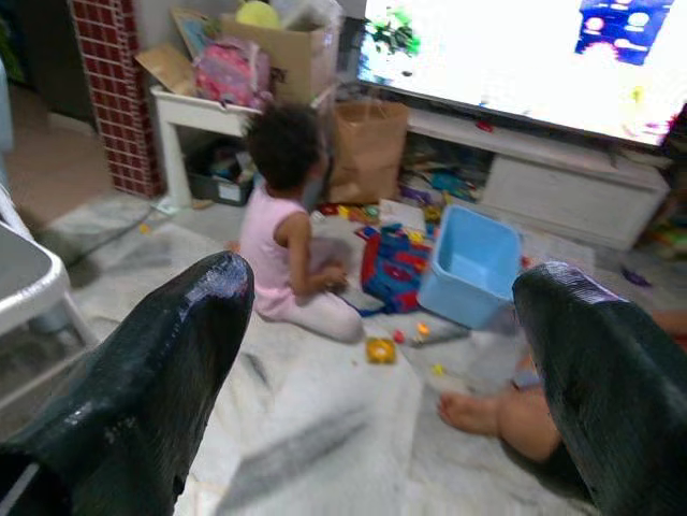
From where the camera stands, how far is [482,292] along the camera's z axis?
107.8 centimetres

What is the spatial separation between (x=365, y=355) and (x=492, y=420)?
0.325 m

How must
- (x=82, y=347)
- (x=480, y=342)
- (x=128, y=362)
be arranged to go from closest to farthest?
(x=128, y=362) → (x=82, y=347) → (x=480, y=342)

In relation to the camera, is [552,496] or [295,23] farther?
[295,23]

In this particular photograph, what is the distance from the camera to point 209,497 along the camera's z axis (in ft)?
2.591

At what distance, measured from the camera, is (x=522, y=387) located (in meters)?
0.936

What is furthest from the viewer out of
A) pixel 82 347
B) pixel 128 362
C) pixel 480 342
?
pixel 480 342

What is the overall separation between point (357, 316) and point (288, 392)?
0.256 metres

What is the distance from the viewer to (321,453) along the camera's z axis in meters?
0.874

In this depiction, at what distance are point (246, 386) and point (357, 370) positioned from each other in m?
0.263

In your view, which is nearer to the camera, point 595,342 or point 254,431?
point 595,342

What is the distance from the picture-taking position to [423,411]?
0.971 metres

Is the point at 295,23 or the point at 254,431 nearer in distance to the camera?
the point at 254,431

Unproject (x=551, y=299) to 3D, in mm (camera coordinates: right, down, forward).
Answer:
(42, 9, 87)

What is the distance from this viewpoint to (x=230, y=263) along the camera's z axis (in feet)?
0.305

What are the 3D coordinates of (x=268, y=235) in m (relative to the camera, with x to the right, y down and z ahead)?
(-0.175, -0.043, 1.030)

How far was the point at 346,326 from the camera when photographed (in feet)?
3.557

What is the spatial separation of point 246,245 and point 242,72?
54.7 cm

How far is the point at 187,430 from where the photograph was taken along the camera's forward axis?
7.1 centimetres

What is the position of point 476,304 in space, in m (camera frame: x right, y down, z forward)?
(0.344, 0.130, 1.118)

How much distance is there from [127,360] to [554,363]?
75mm

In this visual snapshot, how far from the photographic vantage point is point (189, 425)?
72 mm

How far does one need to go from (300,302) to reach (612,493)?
1059 millimetres
